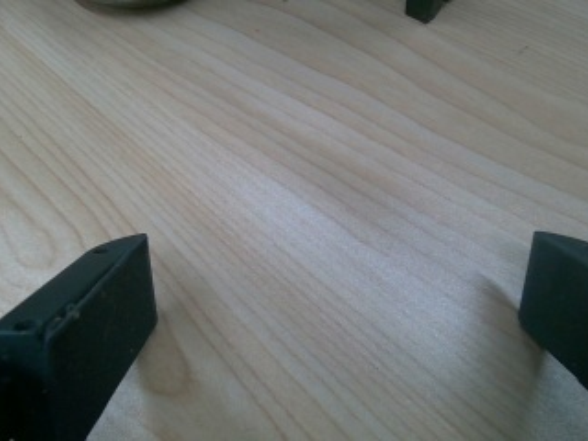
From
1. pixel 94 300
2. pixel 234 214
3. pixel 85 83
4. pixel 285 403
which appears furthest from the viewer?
pixel 85 83

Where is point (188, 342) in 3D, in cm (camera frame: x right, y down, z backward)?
(-2.7, 3.1, -10.2)

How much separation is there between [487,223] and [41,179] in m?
0.138

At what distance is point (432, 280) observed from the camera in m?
0.109

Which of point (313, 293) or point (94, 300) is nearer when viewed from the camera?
point (94, 300)

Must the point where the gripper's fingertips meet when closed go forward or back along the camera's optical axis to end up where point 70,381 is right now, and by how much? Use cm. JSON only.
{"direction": "back", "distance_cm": 5.5}

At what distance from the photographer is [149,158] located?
130mm

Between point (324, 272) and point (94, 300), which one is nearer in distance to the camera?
point (94, 300)

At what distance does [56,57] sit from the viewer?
15.5cm

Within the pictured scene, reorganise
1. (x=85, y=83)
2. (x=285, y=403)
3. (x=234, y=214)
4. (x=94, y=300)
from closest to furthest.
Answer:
(x=94, y=300), (x=285, y=403), (x=234, y=214), (x=85, y=83)

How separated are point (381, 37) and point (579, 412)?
0.136 m

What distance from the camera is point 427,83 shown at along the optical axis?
144 millimetres

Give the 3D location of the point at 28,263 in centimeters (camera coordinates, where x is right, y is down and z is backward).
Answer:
(-7.5, 1.2, -11.3)

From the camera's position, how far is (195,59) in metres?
0.152

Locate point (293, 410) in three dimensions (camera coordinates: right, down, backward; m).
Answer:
(0.000, 0.045, -0.095)

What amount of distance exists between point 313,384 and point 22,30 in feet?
0.582

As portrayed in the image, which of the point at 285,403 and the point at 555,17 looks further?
the point at 555,17

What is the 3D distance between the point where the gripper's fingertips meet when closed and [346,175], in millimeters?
25

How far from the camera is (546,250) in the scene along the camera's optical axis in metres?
0.079

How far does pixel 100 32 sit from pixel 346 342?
0.153 meters

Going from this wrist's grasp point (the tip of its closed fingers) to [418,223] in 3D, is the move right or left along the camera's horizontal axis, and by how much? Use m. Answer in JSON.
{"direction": "right", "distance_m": 0.027}

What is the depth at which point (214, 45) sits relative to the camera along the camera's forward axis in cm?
15.6

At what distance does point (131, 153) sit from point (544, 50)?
15.7cm

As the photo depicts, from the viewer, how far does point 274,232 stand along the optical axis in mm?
116

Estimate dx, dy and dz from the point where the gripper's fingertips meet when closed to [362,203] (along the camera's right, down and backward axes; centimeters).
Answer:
(1.1, -1.2, -0.8)

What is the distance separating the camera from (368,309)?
106 millimetres
